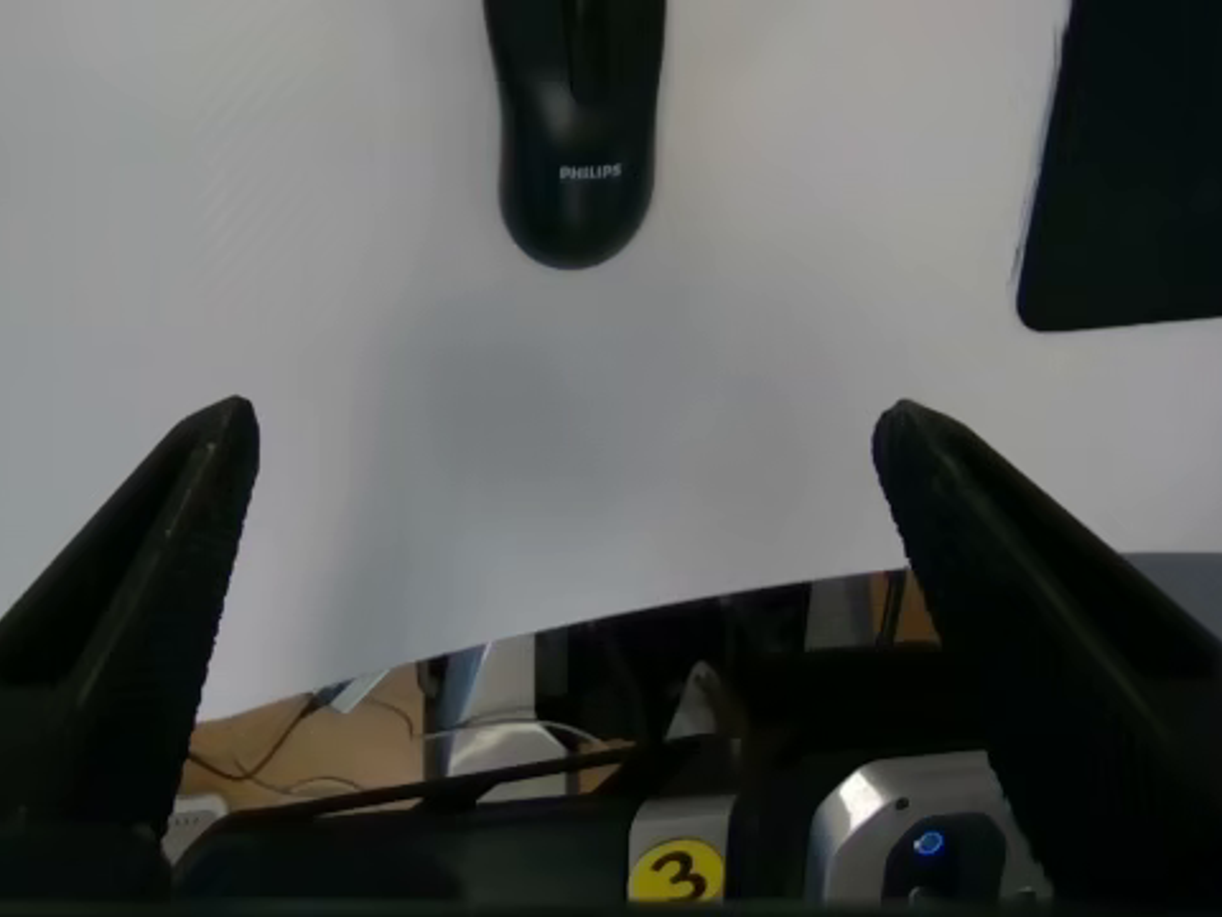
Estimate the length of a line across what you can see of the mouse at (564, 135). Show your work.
Physical size ≈ 5.1 cm
Opposite edges: (502, 135), (655, 135)
Size in pixels = 655 - 502 = 153 px
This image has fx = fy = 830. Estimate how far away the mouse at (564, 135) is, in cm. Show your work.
Depth = focal length · physical size / size in pixels = 830 · 5.1 / 153 = 27.7 cm
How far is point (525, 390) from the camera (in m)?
0.333
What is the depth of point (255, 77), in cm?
28.0
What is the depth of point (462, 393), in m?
0.330
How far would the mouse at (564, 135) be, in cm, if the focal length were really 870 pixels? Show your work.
Depth = focal length · physical size / size in pixels = 870 · 5.1 / 153 = 29.0 cm
